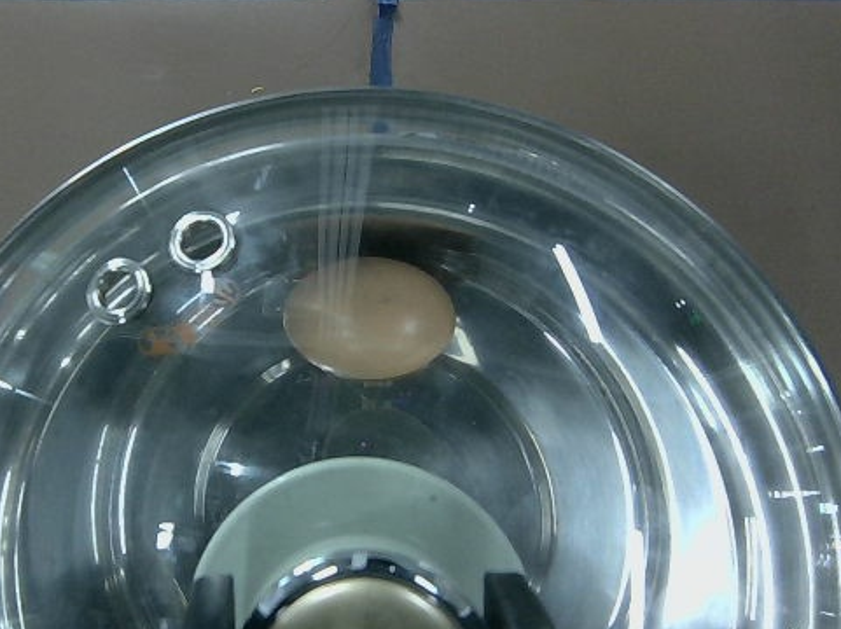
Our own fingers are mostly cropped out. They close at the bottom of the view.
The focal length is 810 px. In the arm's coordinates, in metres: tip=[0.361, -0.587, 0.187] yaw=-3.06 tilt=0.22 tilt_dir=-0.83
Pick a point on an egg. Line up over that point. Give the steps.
Egg: at (368, 315)
Spot straight below the gripper: (358, 624)
Error right in the picture ≈ -0.003 m
Error up in the picture ≈ 0.071 m
Picture right, in the arm's axes = (cos(yaw), sin(yaw)) = (cos(-3.06), sin(-3.06)) = (-0.997, -0.082)
Picture up, in the arm's axes = (-sin(yaw), cos(yaw)) = (0.082, -0.997)
Move = error right * picture right + error up * picture up = -0.003 * (-0.997, -0.082) + 0.071 * (0.082, -0.997) = (0.009, -0.071) m
Target = tip + move = (0.361, -0.587) + (0.009, -0.071) = (0.370, -0.658) m
Length of the move = sqrt(0.009^2 + (-0.071)^2) = 0.072 m
Lined up already (within 0.02 m)? 0.072 >= 0.02, so no
